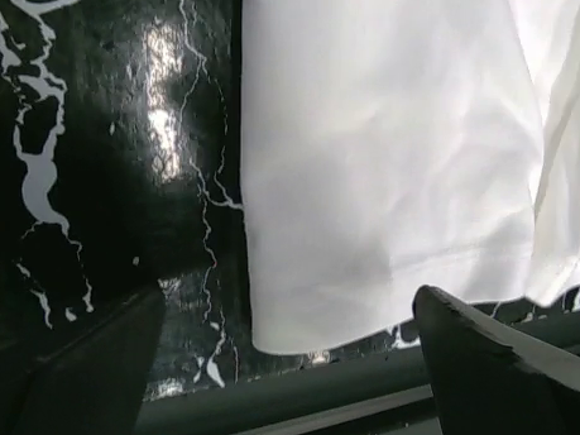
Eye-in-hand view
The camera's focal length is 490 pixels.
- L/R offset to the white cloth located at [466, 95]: 6 centimetres right.
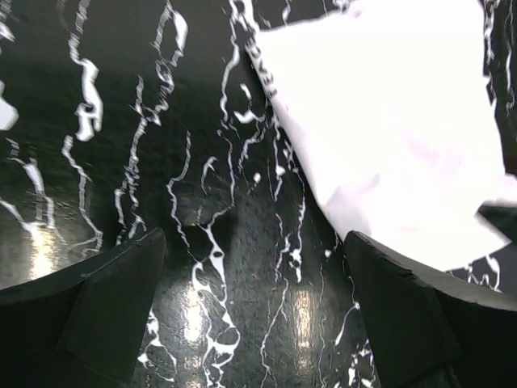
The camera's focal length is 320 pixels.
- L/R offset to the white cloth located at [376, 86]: 11 centimetres right.
